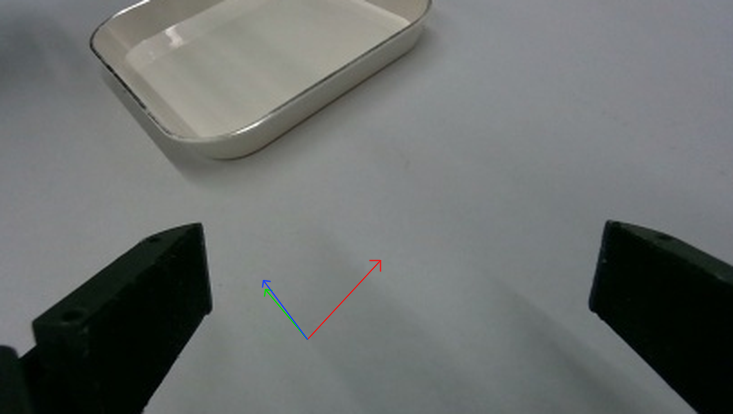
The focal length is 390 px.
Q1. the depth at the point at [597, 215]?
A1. 13.7 cm

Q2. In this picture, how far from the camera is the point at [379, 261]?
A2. 13.4 cm

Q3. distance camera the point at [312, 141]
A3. 17.3 cm

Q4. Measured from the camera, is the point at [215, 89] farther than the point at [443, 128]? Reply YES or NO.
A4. YES

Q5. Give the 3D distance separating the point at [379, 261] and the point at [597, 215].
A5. 7.8 cm

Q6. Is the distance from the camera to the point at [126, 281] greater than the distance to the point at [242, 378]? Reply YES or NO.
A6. NO

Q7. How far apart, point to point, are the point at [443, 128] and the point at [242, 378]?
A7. 12.3 cm

